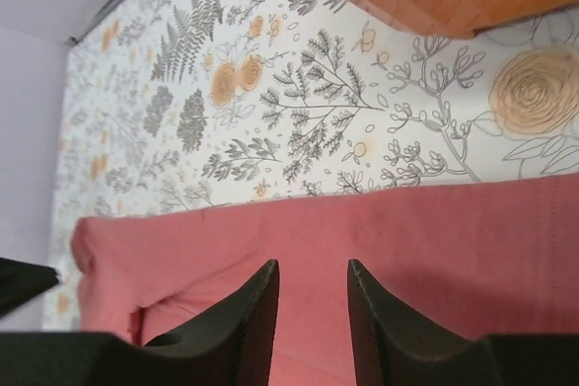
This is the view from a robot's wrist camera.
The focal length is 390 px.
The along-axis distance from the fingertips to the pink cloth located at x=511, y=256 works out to 13mm.
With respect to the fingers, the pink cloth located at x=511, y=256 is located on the right.
